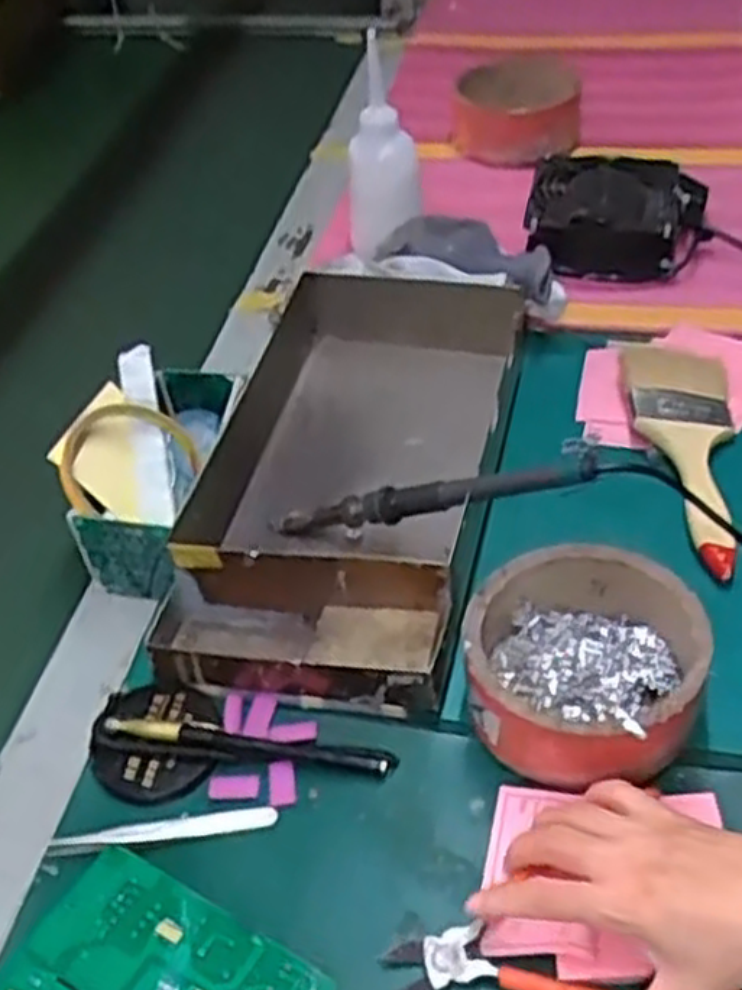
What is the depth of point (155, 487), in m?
0.596
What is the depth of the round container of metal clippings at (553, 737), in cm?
53.4
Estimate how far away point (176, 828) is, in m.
0.506
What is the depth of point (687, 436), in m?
0.656
